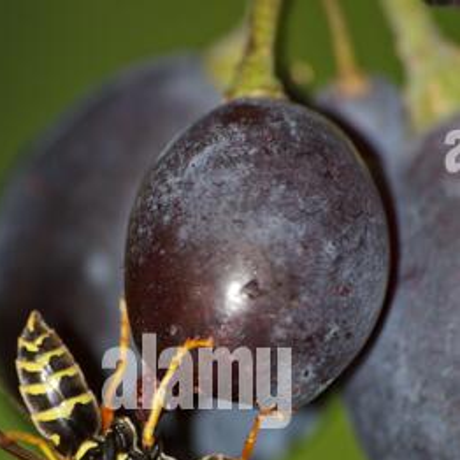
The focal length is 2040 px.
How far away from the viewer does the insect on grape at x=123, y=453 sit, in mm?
approximately 116 millimetres
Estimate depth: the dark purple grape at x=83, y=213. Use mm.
approximately 119 millimetres
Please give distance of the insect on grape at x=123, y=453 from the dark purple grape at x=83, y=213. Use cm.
approximately 1.5 centimetres
